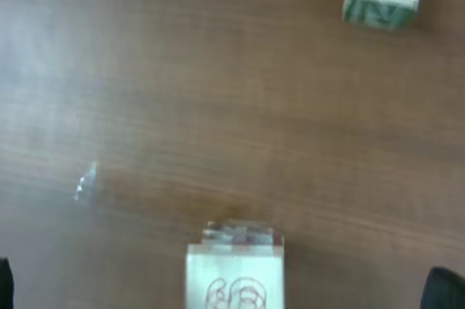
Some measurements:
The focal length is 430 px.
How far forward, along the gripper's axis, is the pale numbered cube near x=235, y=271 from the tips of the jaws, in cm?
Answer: 2.6 centimeters.
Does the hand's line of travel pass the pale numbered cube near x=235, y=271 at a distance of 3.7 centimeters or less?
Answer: Yes.
